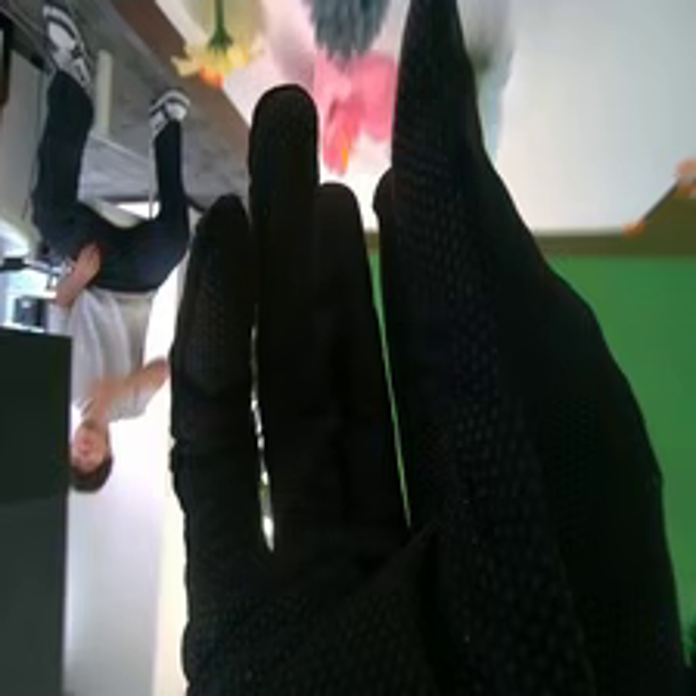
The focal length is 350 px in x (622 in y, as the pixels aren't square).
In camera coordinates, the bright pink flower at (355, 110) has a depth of 0.20 metres.
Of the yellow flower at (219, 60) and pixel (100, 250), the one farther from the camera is pixel (100, 250).
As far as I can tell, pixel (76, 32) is 1.52 metres from the camera.
